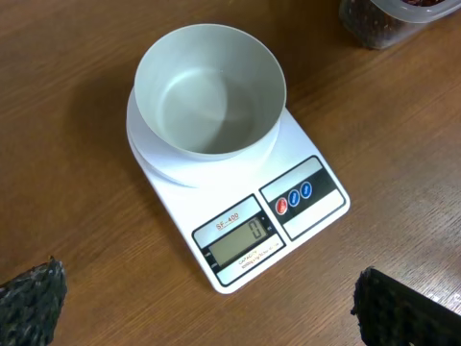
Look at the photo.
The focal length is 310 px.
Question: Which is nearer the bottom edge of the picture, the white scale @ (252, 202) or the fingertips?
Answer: the fingertips

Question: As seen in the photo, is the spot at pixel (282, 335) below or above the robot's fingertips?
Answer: below

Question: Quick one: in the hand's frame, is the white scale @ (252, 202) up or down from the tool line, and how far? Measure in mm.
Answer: 76 mm down

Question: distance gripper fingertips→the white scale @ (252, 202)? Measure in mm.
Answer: 192 mm

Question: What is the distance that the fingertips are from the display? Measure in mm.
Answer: 186 mm

